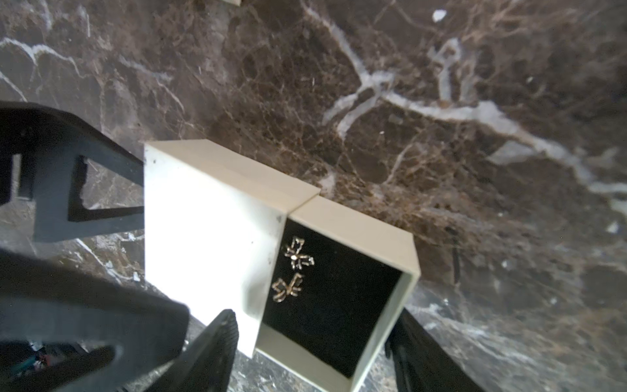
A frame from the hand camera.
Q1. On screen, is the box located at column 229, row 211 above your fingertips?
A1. Yes

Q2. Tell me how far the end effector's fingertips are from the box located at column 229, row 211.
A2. Roughly 5.7 cm

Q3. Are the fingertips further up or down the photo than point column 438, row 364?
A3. Up

